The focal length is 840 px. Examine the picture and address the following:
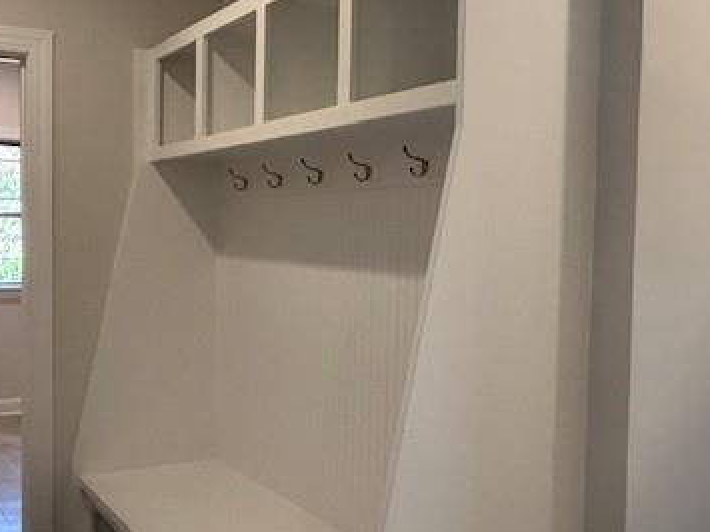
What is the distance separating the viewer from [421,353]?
1605 mm

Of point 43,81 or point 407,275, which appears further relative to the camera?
point 43,81

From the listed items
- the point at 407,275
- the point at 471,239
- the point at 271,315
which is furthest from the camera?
the point at 271,315

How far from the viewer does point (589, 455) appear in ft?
6.05

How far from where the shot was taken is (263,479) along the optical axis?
2.86 meters

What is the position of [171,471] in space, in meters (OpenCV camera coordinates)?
(-0.67, 0.74, 2.98)

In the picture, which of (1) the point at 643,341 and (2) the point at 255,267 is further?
(2) the point at 255,267

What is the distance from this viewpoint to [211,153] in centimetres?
264

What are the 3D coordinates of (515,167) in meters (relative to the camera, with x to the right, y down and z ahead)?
(0.31, -0.19, 1.70)

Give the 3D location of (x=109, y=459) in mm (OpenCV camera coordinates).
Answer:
(-886, 696, 2932)

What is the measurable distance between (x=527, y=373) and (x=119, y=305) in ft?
5.47

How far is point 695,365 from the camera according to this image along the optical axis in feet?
5.85

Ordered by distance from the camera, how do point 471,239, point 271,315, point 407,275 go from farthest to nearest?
1. point 271,315
2. point 407,275
3. point 471,239

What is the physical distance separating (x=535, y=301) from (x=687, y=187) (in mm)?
366

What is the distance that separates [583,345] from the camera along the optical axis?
1829 mm

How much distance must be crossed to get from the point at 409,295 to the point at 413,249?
0.40 ft

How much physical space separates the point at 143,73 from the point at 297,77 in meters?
0.91

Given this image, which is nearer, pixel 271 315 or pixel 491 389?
pixel 491 389

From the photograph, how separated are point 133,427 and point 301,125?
1.43 m

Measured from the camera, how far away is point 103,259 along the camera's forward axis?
304cm

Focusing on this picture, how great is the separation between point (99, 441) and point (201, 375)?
446 millimetres

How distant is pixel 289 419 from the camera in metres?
2.73

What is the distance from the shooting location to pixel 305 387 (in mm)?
2658
